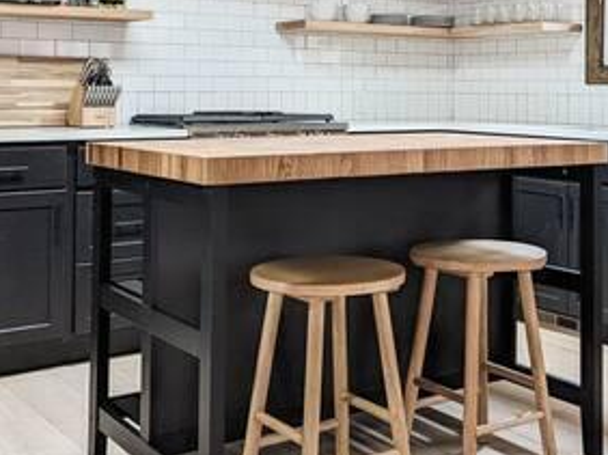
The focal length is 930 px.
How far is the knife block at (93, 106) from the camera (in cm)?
428.1
